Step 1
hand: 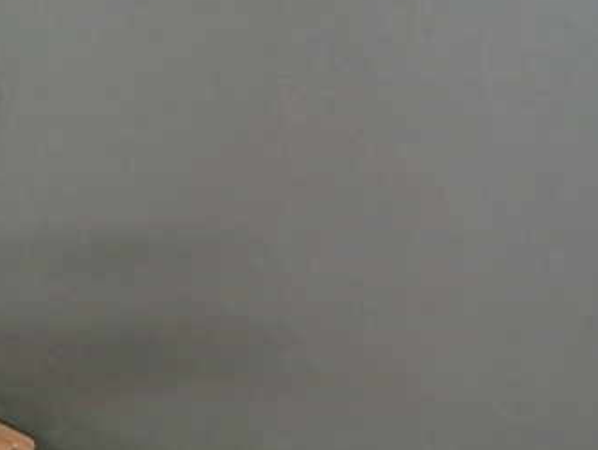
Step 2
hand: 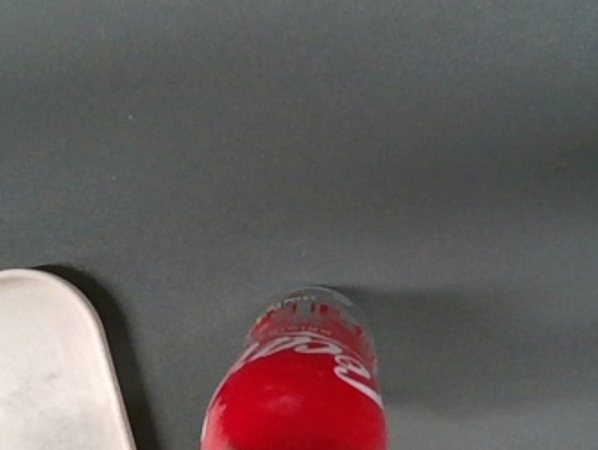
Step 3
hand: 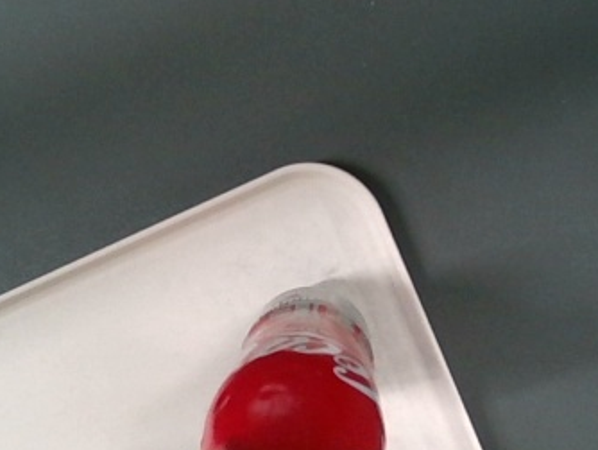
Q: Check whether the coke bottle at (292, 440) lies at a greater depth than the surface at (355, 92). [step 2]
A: No.
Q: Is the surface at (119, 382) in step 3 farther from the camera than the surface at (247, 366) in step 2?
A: Yes.
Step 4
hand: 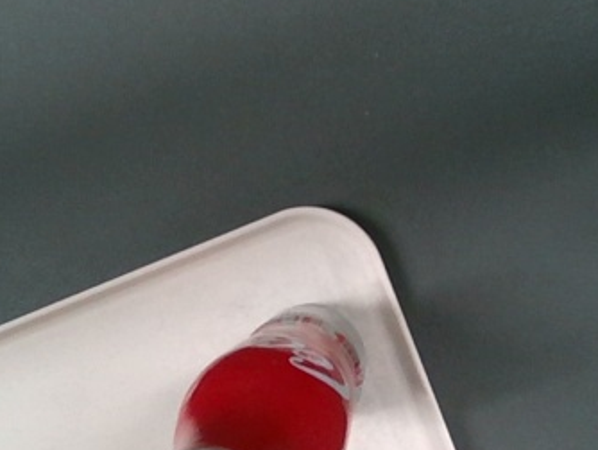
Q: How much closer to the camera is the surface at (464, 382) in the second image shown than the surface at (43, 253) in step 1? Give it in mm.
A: 279 millimeters.
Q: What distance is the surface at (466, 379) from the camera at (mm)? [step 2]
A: Approx. 286 millimeters.
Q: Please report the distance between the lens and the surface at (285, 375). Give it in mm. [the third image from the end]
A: Approx. 172 millimeters.
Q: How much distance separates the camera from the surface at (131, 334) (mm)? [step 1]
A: Approx. 581 millimeters.
